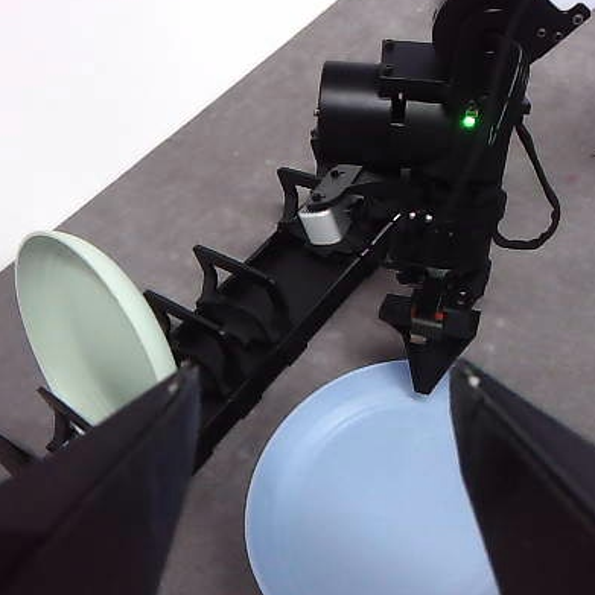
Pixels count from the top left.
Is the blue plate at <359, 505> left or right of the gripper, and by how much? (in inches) 0.9 inches right
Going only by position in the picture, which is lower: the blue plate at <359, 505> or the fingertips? the blue plate at <359, 505>
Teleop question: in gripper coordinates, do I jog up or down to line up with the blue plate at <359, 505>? down
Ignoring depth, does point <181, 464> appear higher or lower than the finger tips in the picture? lower
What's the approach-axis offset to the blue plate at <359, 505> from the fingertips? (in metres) 0.256 metres
